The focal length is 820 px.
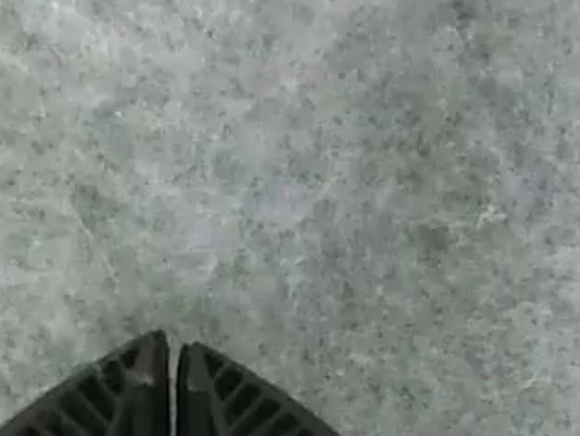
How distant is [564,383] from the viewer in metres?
0.15

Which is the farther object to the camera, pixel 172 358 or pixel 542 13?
pixel 542 13

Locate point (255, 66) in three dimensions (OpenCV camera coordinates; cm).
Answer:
(-0.6, -2.6, 14.1)

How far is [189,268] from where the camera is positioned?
0.14m

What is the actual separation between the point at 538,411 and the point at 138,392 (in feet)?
0.25

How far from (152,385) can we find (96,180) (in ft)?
0.12

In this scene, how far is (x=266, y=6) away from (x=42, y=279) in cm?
5.9

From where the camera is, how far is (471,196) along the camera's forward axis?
0.485 ft

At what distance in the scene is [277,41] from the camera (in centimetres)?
14.2

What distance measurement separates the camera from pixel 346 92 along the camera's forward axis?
144 millimetres

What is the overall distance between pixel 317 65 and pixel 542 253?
0.05m

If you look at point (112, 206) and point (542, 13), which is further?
point (542, 13)

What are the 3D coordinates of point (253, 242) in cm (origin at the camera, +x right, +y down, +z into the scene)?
(-0.6, 0.4, 13.8)

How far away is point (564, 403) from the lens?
0.15m

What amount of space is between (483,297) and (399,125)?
34mm

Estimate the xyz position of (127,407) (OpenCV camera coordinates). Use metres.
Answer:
(-0.022, 0.025, 0.108)

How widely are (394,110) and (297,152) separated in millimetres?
19

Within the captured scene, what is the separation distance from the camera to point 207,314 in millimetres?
135

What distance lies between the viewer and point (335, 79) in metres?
0.14

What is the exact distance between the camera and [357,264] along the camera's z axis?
0.14 metres
